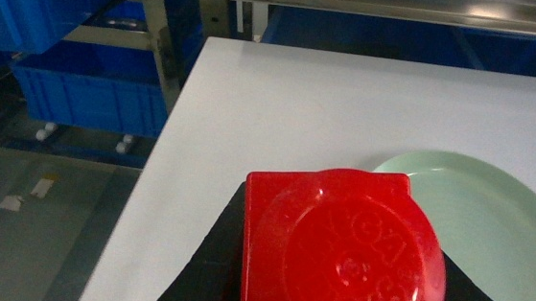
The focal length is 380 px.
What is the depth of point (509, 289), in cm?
29.7
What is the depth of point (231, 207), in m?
0.08
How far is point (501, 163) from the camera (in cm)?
39.5
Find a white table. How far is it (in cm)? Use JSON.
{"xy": [297, 111], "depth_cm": 43.6}
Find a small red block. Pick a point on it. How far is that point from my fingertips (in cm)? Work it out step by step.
Where the fingertips would meet: at (309, 194), depth ≈ 10.1 cm
Small red block: at (336, 255), depth ≈ 6.3 cm
Forward = object depth − fingertip depth = 6.3 − 10.1 = -3.8 cm
Right of the fingertips ≈ 0.1 cm
Down from the fingertips ≈ 0.2 cm
Straight-line distance = √(forward² + right² + down²) = √((-3.8)² + 0.1² + 0.2²) = 3.8 cm
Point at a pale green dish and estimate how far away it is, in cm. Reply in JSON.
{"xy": [503, 220], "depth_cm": 33.9}
